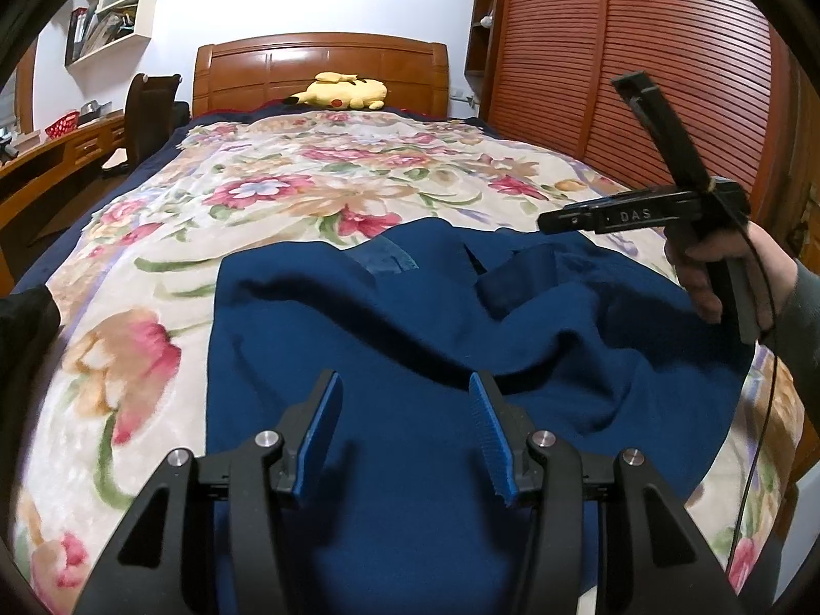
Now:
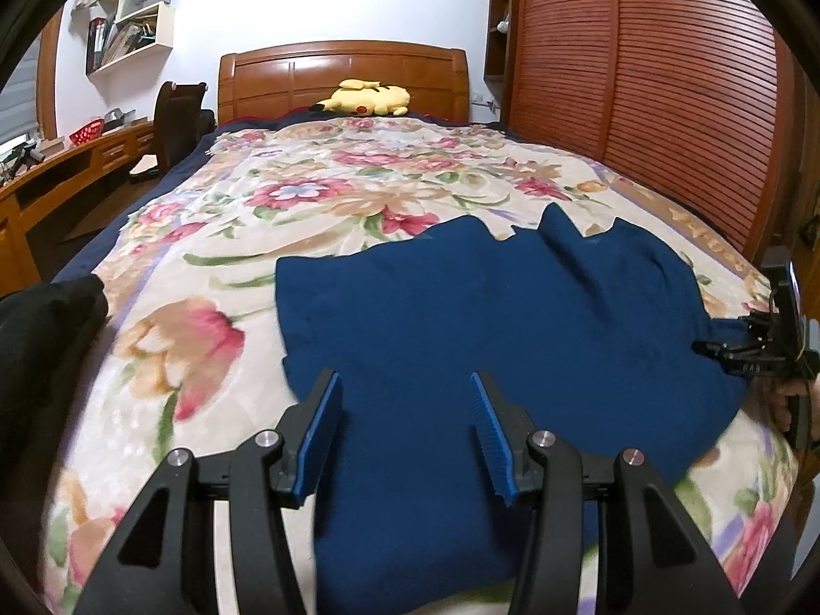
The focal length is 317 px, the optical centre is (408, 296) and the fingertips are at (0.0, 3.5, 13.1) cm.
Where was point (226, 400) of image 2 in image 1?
[160, 425]
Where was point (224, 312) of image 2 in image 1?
[164, 326]
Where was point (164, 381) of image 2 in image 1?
[104, 402]
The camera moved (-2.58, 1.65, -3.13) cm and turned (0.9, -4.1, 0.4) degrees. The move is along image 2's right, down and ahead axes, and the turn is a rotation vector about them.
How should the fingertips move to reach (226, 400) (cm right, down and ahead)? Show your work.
In image 1: (160, 425)
Lens distortion: too large to triangulate
Estimated depth ≈ 19.4 cm
Right of the camera ≈ -13.2 cm
Down from the camera ≈ 7.6 cm
From the fingertips = (right, down, depth) − fingertips = (-13.2, 7.6, 19.4) − (0.0, 3.5, 13.1) = (-13.2, 4.1, 6.3) cm
If I closed now, would that point be between the fingertips? no
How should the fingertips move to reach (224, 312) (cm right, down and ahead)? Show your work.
In image 1: (164, 326)
Lens distortion: too large to triangulate
Estimated depth ≈ 26.9 cm
Right of the camera ≈ -17.7 cm
Down from the camera ≈ 1.6 cm
From the fingertips = (right, down, depth) − fingertips = (-17.7, 1.6, 26.9) − (0.0, 3.5, 13.1) = (-17.7, -1.9, 13.8) cm
If I closed now, would that point be between the fingertips? no
